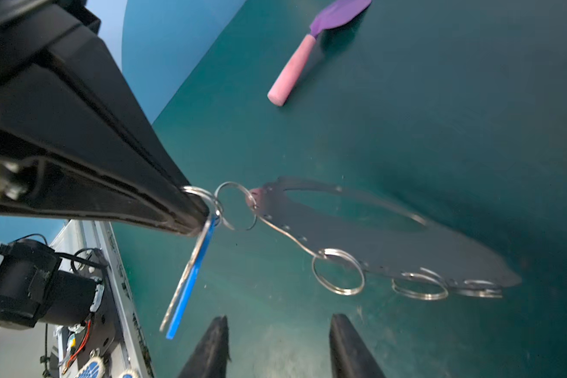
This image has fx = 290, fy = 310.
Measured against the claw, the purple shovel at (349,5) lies right.
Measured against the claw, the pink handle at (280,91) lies right.
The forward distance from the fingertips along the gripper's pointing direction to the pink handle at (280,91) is 33.9 cm.
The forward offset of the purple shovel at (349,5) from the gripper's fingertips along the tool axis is 41.1 cm.
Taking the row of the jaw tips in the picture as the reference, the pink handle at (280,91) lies above it.
